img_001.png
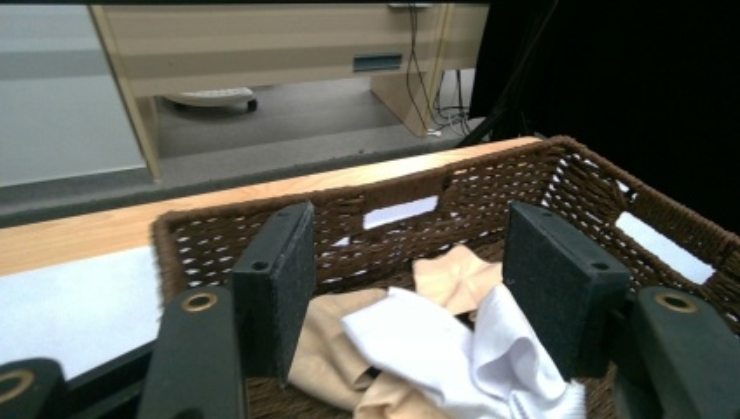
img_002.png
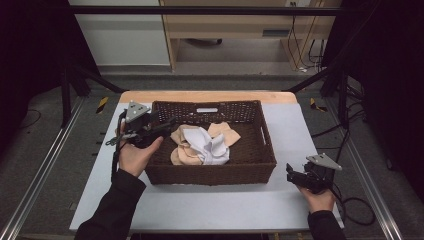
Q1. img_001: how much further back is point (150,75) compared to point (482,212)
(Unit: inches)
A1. 32.9 inches

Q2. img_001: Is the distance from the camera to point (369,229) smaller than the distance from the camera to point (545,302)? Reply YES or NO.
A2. NO

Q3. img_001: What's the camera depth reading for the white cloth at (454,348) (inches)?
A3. 11.1 inches

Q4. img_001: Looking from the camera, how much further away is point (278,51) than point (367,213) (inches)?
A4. 40.1 inches

